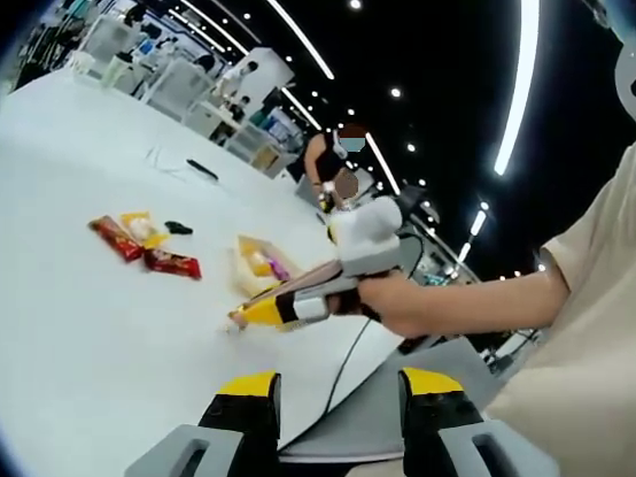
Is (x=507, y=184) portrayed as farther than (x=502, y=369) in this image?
Yes

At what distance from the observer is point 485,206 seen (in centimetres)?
344.7

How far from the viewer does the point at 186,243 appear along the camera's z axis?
0.360 m

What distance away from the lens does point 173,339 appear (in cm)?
20.9

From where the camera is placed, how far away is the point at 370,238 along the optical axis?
0.800 feet

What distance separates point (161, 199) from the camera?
387 millimetres

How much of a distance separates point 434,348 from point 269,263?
437 mm

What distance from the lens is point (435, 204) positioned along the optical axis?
5.114 m

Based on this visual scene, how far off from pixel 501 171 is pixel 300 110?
4725mm

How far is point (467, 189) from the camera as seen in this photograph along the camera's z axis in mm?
3846

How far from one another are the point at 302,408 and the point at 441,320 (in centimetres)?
20.3

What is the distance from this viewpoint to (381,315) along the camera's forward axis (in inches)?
9.96

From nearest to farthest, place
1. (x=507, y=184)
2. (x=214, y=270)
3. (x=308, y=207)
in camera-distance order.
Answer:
(x=214, y=270)
(x=308, y=207)
(x=507, y=184)

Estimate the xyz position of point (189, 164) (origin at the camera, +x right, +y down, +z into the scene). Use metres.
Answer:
(-0.376, -0.220, 0.624)

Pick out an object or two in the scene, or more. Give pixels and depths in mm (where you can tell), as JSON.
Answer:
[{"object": "counter", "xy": [67, 322]}, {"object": "tray", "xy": [250, 264], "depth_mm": 453}]

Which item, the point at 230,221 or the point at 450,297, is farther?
the point at 230,221

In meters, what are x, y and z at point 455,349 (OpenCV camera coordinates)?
(0.310, 0.249, 0.447)

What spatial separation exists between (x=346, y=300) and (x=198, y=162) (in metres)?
0.689
